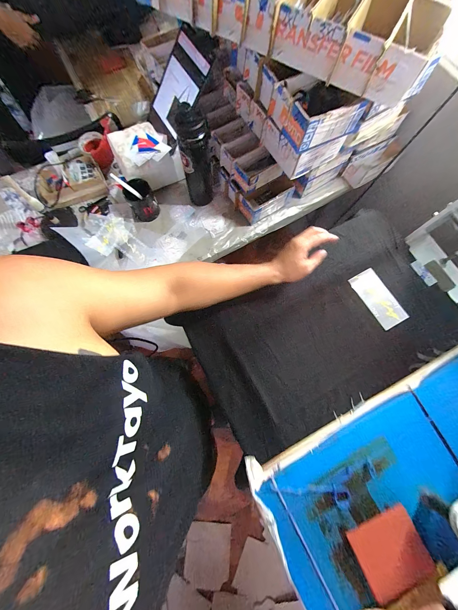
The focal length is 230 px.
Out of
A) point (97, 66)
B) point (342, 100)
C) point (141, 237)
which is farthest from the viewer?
point (97, 66)

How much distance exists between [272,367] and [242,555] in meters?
1.38

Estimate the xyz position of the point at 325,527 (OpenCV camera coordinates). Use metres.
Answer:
(0.137, 0.317, 0.326)

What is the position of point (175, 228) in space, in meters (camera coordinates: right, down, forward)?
(-0.177, -0.252, 0.751)

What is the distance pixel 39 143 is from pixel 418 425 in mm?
1323

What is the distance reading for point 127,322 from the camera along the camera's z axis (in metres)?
0.31

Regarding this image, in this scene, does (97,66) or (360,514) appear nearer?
(360,514)

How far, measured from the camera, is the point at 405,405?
14.46 inches

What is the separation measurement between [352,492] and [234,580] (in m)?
1.34

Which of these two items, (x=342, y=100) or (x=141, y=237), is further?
(x=141, y=237)

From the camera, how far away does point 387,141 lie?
744 mm

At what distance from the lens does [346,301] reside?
542mm

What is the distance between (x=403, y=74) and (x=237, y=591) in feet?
6.31

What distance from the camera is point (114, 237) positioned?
0.71 metres

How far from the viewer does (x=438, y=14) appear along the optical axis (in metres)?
0.41

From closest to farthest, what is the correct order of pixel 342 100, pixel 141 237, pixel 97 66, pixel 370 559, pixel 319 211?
pixel 370 559, pixel 342 100, pixel 141 237, pixel 319 211, pixel 97 66

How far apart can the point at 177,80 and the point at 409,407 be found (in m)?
0.94

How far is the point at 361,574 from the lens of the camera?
0.31m

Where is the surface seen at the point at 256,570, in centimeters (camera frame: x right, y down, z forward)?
(13.8, 133.1, 114.5)

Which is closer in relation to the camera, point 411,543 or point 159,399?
point 411,543

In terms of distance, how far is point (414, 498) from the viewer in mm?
333

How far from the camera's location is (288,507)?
329 millimetres

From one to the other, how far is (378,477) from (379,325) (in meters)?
0.30
